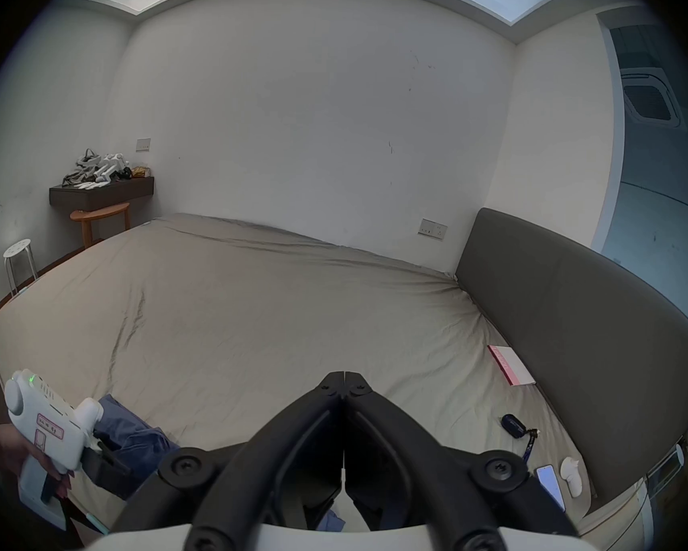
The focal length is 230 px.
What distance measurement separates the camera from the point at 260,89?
101.0cm

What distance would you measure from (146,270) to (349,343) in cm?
80.1

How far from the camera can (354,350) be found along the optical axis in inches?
23.86

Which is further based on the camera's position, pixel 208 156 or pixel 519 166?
pixel 208 156

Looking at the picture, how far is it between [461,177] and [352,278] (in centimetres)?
93.5

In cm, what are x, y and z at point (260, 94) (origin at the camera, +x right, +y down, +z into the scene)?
(-50.6, -108.3, 102.7)

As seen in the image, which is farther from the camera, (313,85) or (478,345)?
(313,85)

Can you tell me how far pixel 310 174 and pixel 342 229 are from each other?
0.39m

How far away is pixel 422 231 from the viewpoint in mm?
1352

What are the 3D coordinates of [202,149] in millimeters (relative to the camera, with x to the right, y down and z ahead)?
(-928, -822, 1158)

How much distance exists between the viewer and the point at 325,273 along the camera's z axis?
100.8cm

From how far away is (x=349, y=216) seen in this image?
1.34m

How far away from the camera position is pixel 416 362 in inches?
23.90

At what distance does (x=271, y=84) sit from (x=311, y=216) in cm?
88.2

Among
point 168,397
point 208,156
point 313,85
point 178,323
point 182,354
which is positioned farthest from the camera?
point 208,156

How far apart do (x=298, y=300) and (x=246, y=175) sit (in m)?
0.96

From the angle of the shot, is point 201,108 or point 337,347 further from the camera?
point 201,108

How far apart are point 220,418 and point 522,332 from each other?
103.2cm

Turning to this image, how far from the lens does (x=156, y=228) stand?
1.01 metres

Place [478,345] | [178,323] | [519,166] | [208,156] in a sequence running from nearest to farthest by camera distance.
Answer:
[178,323] → [478,345] → [519,166] → [208,156]

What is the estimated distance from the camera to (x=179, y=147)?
113.9 cm

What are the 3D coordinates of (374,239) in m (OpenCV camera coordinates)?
(0.187, -0.220, 1.390)

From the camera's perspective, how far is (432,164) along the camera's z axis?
1.18 metres
